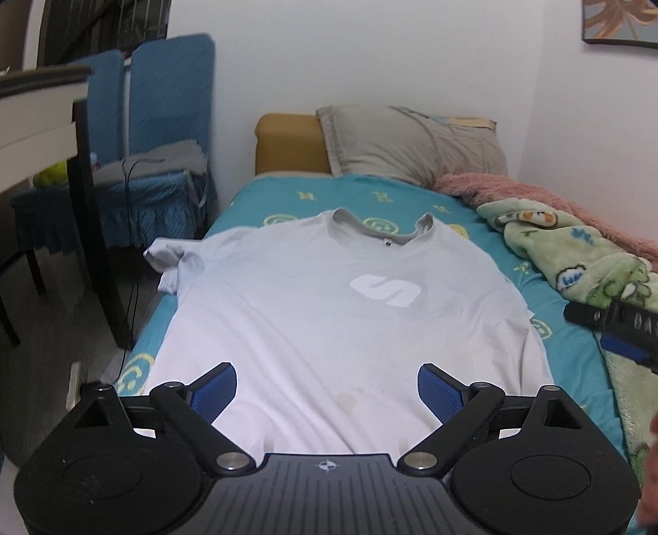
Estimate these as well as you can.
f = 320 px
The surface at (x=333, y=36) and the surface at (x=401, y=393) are forty-six inches apart.
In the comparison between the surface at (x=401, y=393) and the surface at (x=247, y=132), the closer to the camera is the surface at (x=401, y=393).
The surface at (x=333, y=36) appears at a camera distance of thirty-seven inches.
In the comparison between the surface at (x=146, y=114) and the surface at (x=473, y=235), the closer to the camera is the surface at (x=473, y=235).
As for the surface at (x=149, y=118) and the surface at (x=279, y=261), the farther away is the surface at (x=149, y=118).
